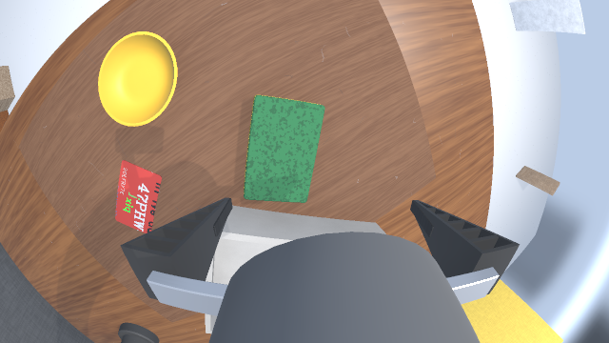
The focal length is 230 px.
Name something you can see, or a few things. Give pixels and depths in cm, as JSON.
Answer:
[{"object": "card", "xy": [137, 196], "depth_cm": 21.3}, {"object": "bowl", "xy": [137, 78], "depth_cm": 17.1}, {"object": "sponge", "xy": [282, 149], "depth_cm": 21.0}]

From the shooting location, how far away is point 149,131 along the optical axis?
7.73 inches

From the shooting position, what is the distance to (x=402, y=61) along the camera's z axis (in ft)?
0.770

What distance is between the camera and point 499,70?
4.346 feet

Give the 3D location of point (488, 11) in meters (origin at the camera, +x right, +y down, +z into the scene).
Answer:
(1.531, -1.326, 1.109)

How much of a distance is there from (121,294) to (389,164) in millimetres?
471

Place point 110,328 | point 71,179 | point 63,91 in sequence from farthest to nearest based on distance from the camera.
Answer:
point 110,328 > point 71,179 > point 63,91

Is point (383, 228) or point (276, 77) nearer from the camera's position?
point (276, 77)

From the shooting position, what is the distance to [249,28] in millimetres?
187

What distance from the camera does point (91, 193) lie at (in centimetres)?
19.5

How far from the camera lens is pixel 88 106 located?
0.164m

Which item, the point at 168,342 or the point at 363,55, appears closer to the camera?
the point at 363,55

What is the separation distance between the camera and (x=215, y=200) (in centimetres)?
24.0

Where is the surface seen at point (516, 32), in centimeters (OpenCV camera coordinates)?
(209.9, -137.3, 124.1)

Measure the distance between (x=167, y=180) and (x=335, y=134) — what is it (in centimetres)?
19.3

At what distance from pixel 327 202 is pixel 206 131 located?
0.163 m

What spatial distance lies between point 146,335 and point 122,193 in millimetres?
309

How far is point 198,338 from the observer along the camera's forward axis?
327 millimetres
